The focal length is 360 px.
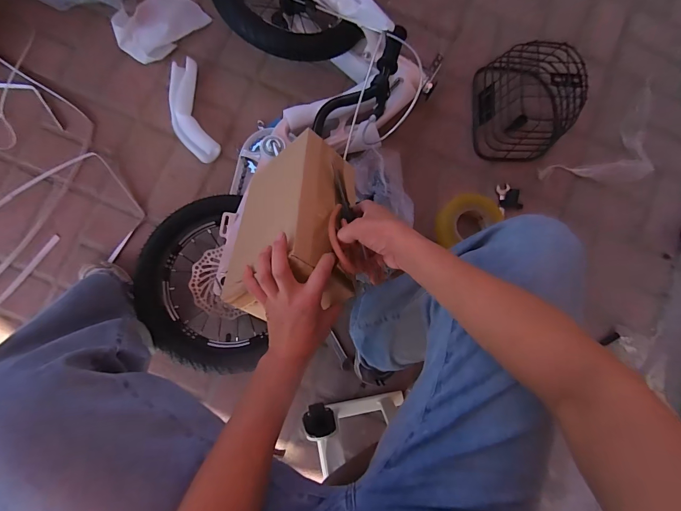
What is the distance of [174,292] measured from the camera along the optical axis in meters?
0.69

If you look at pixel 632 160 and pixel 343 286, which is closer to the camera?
pixel 343 286

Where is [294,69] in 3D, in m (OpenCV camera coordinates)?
(-0.107, -0.439, 0.848)

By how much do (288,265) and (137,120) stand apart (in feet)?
2.13

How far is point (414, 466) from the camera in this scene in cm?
39.3

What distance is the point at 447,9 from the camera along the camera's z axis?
84.6 centimetres

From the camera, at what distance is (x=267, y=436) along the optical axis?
1.260ft

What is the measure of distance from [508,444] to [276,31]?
0.82 meters

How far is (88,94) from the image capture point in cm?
81.5

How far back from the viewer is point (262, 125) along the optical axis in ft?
2.71

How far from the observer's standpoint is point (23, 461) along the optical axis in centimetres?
29.9

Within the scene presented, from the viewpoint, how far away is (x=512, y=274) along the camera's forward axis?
0.38m

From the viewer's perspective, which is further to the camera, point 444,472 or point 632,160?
point 632,160

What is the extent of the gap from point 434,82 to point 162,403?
2.675ft

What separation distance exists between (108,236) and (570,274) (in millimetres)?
853

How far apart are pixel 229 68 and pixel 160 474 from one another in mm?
813

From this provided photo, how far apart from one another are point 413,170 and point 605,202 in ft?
1.55

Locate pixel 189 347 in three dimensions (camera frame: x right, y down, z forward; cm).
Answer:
(-28.2, 17.0, 67.8)

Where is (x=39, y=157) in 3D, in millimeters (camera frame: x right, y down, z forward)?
(-656, -215, 798)

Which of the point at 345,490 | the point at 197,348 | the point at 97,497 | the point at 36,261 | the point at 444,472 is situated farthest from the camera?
the point at 36,261

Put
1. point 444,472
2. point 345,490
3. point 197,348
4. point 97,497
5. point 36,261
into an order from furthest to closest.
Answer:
point 36,261 > point 197,348 > point 345,490 > point 444,472 > point 97,497

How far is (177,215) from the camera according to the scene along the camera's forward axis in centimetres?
68.5

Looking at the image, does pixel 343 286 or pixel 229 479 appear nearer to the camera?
pixel 229 479
